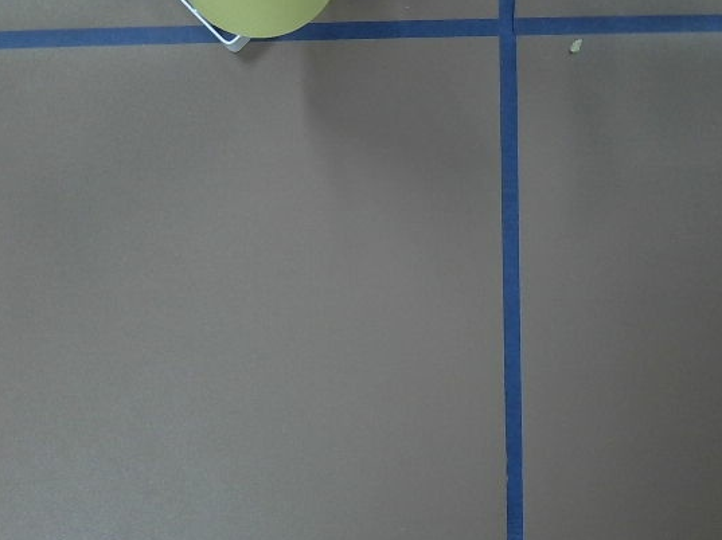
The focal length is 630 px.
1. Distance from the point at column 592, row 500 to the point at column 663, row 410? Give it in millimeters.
69 mm
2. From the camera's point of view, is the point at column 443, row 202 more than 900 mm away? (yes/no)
no
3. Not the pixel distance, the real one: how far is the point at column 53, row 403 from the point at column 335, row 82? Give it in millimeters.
252 mm
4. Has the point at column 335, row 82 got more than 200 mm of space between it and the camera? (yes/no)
yes
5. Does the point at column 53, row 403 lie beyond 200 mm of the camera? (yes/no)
yes
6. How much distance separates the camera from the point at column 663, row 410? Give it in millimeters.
369 mm
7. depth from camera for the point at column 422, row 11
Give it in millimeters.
363 mm
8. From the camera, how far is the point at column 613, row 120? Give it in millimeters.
363 mm
